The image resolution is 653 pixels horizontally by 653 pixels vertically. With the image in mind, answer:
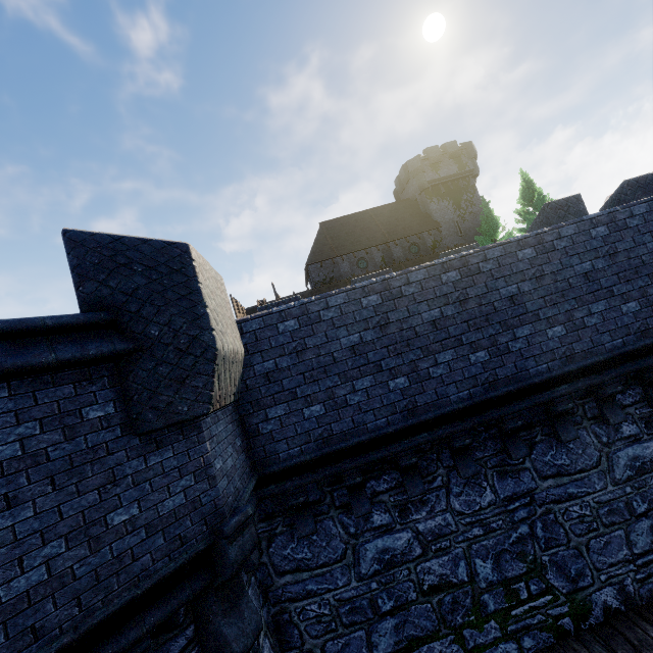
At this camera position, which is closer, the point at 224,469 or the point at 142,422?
the point at 142,422

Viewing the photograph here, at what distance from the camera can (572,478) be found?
6.04 metres

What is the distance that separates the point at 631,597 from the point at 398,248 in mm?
32470

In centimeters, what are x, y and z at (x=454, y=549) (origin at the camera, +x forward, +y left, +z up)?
(579, -227, -395)

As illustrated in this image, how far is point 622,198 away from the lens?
11281 millimetres

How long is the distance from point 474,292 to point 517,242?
1277 millimetres

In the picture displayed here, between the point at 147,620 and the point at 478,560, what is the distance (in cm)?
536

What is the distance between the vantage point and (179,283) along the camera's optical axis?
133 inches

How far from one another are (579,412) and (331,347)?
16.1 ft

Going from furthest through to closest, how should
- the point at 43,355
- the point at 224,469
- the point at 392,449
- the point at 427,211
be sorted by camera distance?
1. the point at 427,211
2. the point at 392,449
3. the point at 224,469
4. the point at 43,355

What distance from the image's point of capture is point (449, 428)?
18.4 feet

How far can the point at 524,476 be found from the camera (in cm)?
600

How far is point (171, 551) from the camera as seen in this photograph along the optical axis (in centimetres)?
315

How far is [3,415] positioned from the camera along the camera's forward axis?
8.54 feet

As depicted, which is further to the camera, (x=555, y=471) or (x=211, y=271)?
(x=555, y=471)

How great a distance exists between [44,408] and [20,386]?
256 millimetres

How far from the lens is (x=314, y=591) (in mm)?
5586

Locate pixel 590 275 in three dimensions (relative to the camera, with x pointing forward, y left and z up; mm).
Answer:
(5992, -4841, 927)

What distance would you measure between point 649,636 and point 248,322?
840 cm

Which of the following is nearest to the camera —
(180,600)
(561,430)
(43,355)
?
(43,355)

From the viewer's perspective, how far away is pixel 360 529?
5.74m

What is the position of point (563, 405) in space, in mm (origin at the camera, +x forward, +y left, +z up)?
(5820, -4229, -1410)

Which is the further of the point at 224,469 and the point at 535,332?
the point at 535,332
